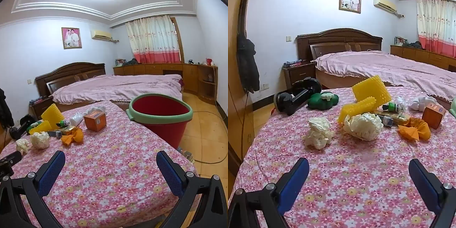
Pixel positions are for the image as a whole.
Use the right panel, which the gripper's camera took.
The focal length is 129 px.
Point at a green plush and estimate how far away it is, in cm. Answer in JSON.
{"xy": [322, 101], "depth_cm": 34.6}
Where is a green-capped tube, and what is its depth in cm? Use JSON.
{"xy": [391, 106], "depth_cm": 29.2}
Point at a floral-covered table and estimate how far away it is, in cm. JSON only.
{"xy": [361, 183], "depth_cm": 17.0}
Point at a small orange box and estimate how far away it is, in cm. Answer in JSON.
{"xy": [433, 115], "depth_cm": 26.9}
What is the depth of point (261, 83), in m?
1.444
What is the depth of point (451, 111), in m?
0.343
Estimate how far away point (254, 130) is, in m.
1.144
